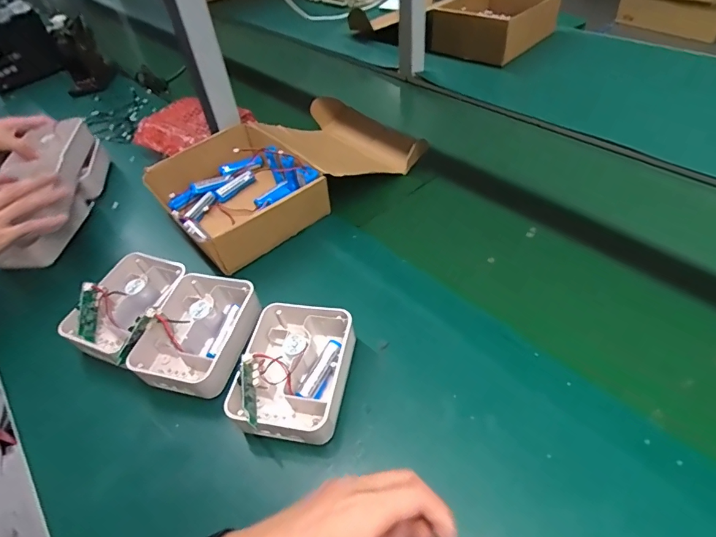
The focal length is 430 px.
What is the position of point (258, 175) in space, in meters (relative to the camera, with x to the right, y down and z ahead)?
(-0.157, -0.147, 0.684)

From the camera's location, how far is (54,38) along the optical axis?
0.948m

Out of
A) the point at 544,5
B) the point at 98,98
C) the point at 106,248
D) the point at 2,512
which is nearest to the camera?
the point at 2,512

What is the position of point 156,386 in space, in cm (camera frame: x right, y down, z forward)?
(-21.5, 12.6, 46.1)

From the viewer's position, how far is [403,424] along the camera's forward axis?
1.334ft

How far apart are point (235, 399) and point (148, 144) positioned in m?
0.582

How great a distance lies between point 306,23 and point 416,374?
3.453 feet

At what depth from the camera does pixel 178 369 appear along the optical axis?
0.469m

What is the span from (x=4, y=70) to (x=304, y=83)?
2.369 feet

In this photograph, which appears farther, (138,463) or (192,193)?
(192,193)

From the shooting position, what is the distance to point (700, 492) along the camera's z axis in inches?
13.34

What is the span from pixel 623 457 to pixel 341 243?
1.277ft

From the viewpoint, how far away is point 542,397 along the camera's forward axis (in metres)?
0.402

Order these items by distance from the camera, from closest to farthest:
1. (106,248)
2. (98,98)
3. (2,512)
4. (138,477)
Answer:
1. (138,477)
2. (2,512)
3. (106,248)
4. (98,98)

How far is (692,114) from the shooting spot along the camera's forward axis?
2.604 feet

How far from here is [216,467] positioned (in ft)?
1.353

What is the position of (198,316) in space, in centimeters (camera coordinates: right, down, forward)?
(-17.6, 5.3, 47.9)

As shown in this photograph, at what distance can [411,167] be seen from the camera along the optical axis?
2.265 feet

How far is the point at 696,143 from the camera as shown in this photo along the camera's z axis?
0.778 m

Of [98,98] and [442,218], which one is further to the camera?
[98,98]

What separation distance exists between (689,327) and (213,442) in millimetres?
500

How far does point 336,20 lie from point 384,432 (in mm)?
1062

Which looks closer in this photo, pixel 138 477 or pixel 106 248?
pixel 138 477
